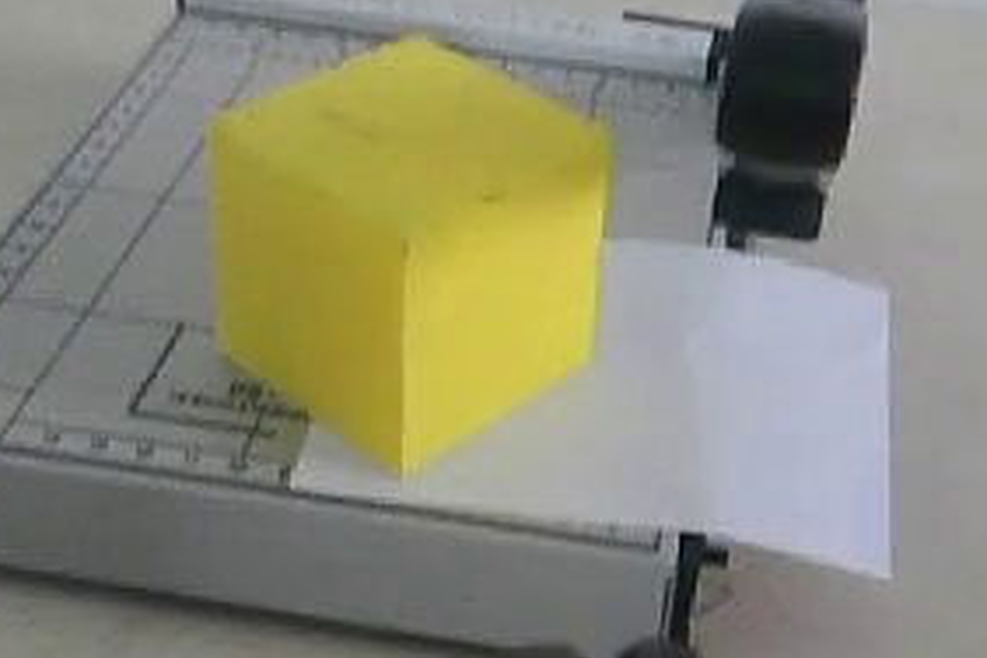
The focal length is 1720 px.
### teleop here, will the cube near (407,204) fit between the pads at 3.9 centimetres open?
no

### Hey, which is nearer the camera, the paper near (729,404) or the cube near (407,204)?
Looks like the cube.

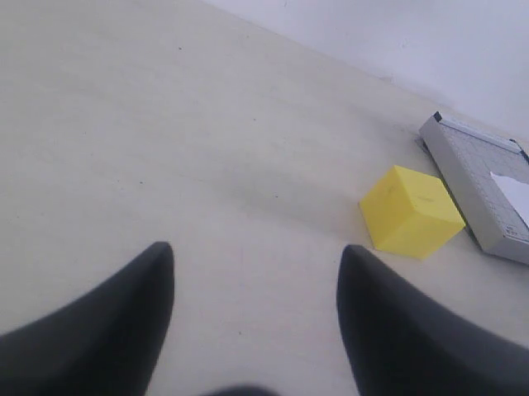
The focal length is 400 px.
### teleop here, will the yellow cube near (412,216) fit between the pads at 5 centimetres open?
no

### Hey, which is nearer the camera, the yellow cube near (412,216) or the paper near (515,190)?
Looks like the yellow cube.

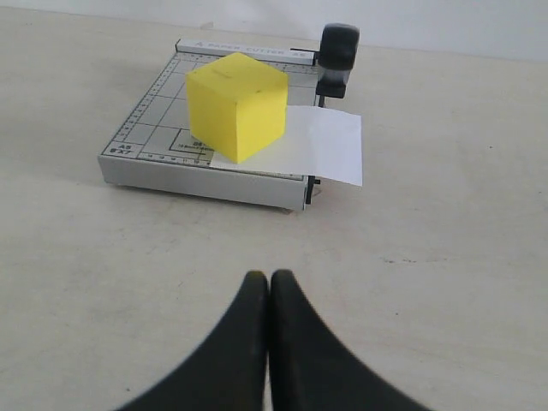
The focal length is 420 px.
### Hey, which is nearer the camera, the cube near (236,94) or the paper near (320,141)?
Looks like the cube.

